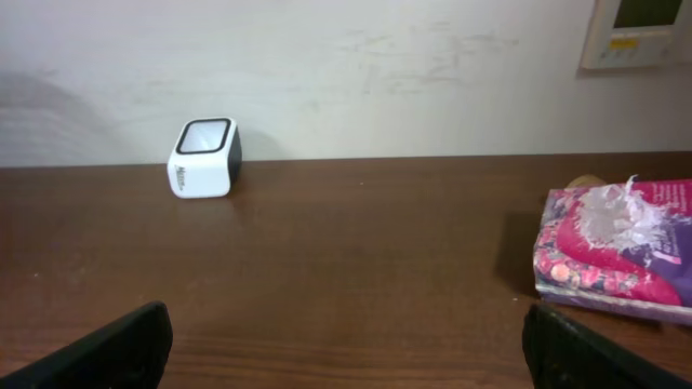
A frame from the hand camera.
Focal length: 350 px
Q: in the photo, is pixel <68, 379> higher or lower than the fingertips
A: Lower
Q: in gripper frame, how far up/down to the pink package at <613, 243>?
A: 0.082 m down
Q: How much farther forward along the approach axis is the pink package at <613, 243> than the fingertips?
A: 0.167 m
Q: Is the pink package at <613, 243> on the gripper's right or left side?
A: Right
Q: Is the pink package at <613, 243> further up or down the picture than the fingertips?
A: Up
